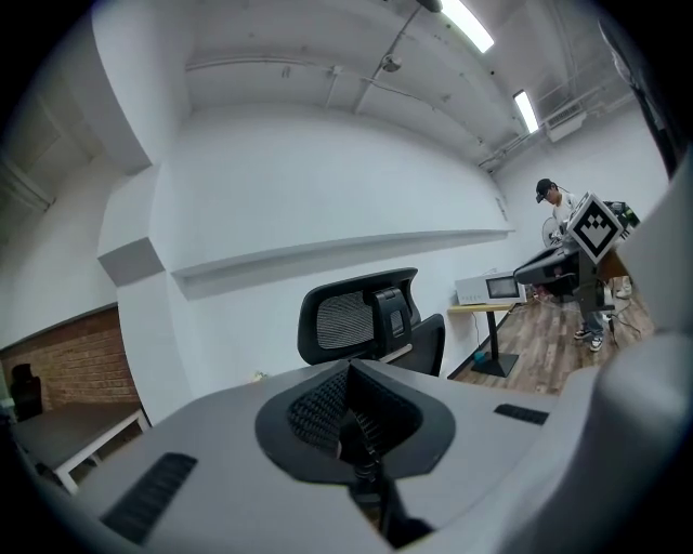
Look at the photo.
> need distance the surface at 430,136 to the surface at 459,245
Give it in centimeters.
Roughly 183.7 cm
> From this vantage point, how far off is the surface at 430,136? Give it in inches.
Roughly 77.0 in
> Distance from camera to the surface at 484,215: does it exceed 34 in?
Yes
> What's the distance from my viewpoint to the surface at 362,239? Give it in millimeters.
Roughly 1145 mm
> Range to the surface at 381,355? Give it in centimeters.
Roughly 29.0 cm
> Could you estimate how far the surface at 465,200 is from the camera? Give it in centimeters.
Roughly 191.1 cm
